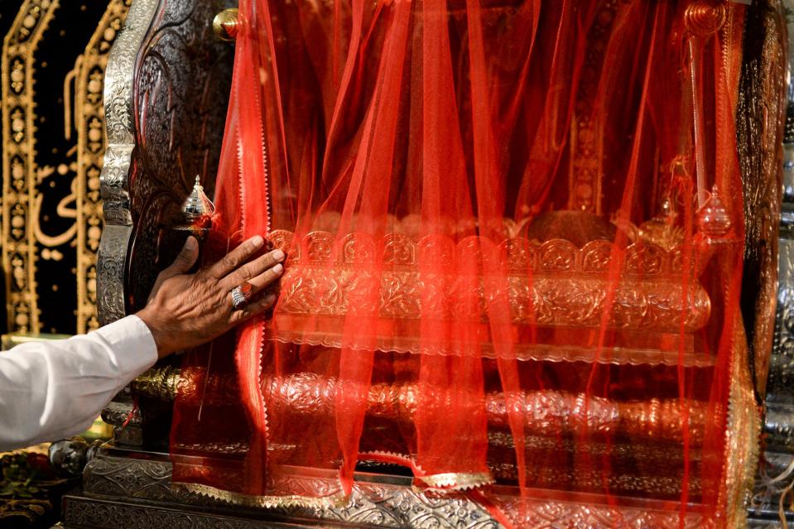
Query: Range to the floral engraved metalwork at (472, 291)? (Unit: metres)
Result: 1.085 m.
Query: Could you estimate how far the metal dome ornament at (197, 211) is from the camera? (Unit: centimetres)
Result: 115.7 cm.
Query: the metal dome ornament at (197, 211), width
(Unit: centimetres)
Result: 4.5 cm.
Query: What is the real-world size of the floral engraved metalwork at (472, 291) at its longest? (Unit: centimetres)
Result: 53.8 cm.
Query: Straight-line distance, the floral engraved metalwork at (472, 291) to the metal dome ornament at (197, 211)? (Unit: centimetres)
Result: 37.9 cm.
